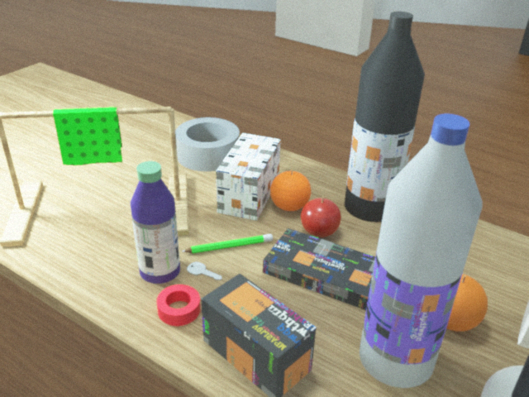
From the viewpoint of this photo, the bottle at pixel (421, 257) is 53 centimeters away.
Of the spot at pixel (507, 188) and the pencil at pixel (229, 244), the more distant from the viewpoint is the spot at pixel (507, 188).
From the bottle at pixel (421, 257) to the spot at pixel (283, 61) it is 301 centimeters.
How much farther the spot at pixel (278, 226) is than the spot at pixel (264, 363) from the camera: 28 centimeters.
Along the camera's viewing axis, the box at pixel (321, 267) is 76 centimeters out.
